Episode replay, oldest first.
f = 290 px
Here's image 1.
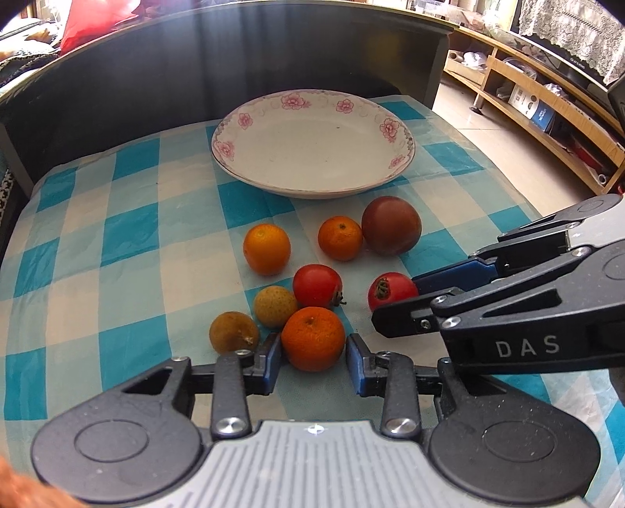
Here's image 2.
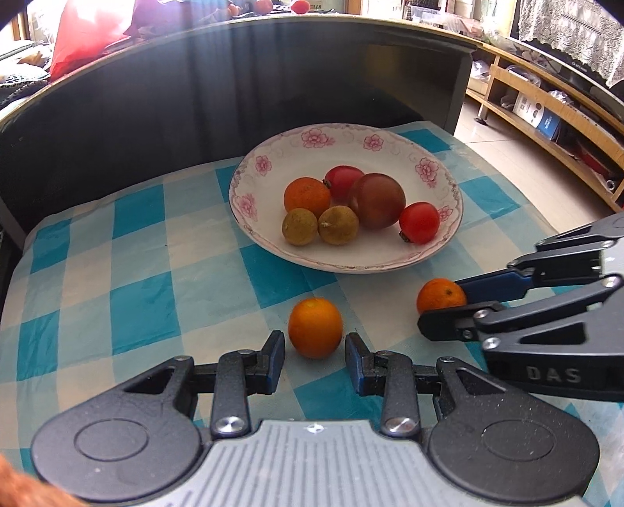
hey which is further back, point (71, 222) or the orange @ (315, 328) Point (71, 222) lies farther out.
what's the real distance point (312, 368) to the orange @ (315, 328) About 3 cm apart.
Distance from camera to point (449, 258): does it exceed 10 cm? Yes
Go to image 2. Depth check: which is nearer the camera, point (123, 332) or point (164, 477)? Point (164, 477) is nearer the lens.
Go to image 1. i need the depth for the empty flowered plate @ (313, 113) Approximately 29 cm.
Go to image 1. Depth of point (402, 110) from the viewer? It's about 34 cm away.
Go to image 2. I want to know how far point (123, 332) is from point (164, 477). Roughly 16 cm.
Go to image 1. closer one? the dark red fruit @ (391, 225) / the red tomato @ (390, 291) The closer one is the red tomato.
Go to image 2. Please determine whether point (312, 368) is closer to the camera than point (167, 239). Yes
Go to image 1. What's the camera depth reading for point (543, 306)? The depth is 7 cm.
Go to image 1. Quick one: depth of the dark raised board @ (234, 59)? Looks like 25 cm.
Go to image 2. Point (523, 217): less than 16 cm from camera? No
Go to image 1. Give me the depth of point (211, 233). It's 21 cm away.
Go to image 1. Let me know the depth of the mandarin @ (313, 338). The depth is 14 cm.
